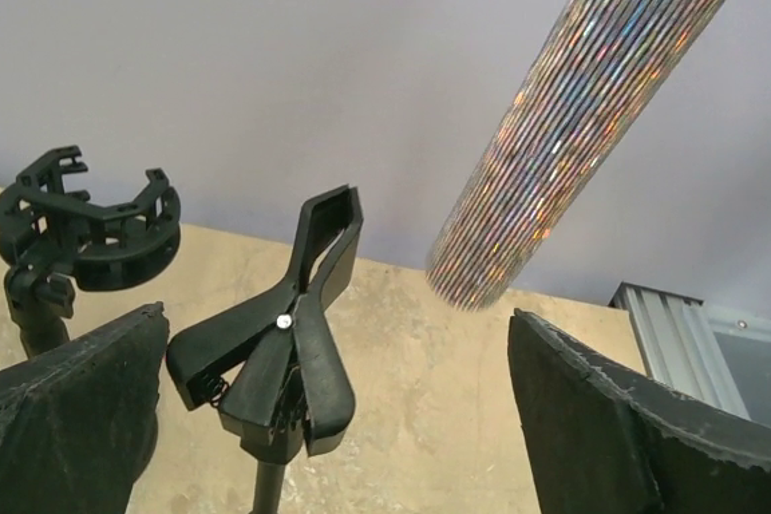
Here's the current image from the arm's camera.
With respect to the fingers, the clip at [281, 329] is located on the left.
